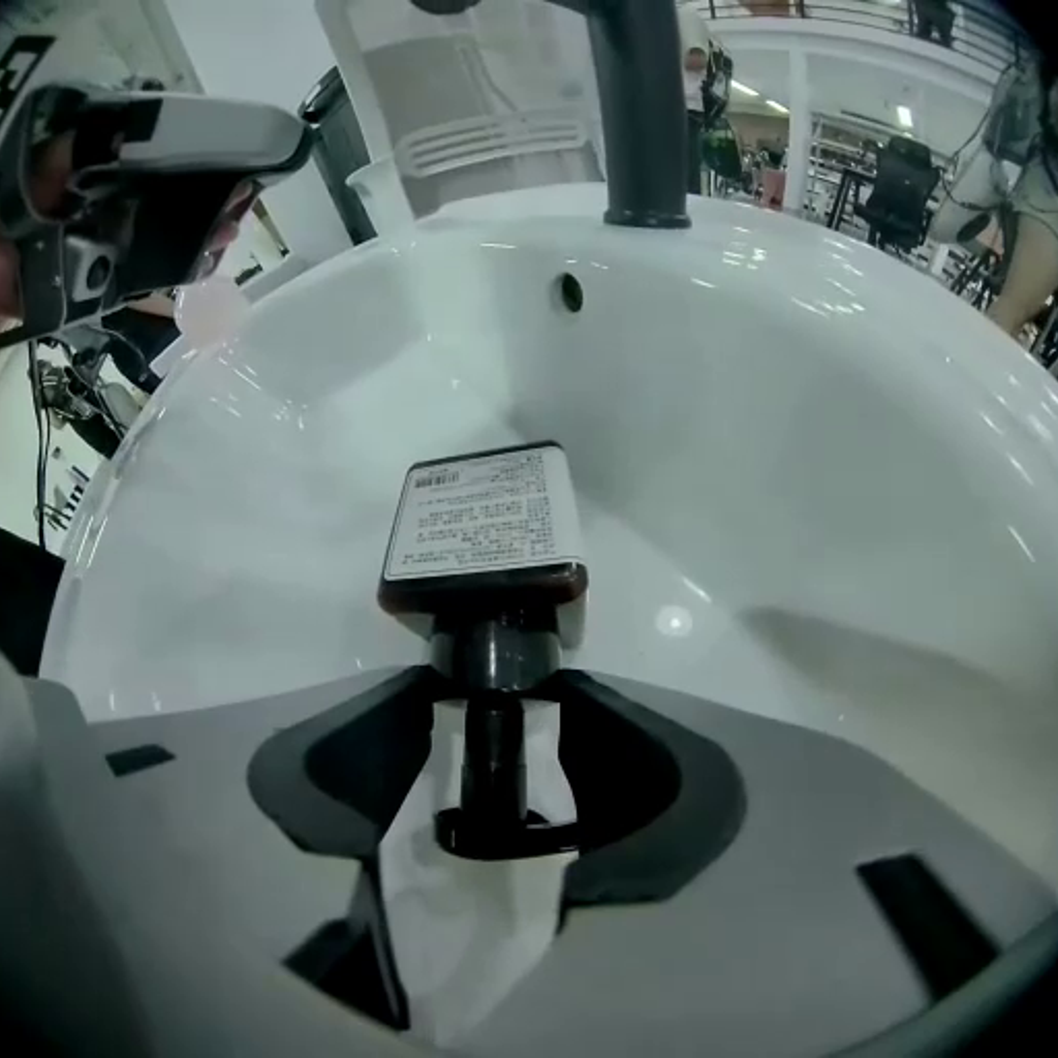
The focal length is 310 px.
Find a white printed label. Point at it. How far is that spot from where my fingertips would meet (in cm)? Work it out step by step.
Where the fingertips would meet: pixel (476, 666), depth ≈ 10.7 cm
White printed label: pixel (490, 513), depth ≈ 9.5 cm
Forward = object depth - fingertip depth = 9.5 - 10.7 = -1.2 cm
Right of the fingertips ≈ 0.6 cm
Down from the fingertips ≈ -5.5 cm
Straight-line distance = √(forward² + right² + down²) = √((-1.2)² + 0.6² + (-5.5)²) = 5.7 cm
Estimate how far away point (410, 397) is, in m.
0.270
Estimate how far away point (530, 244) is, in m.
0.139
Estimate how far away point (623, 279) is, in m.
0.108
